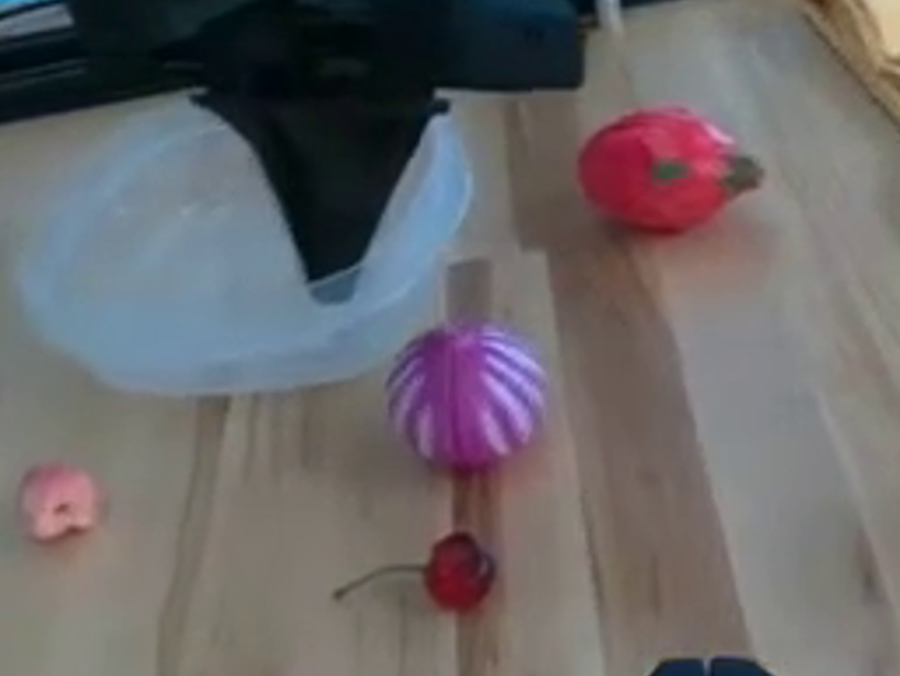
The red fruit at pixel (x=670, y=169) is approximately 4.8 centimetres in width.
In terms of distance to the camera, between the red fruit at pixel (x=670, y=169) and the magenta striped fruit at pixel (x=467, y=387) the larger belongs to the red fruit.
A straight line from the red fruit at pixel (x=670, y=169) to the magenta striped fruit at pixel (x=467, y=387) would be 14.5 centimetres long.
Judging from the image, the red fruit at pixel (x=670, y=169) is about 7.6 centimetres long.
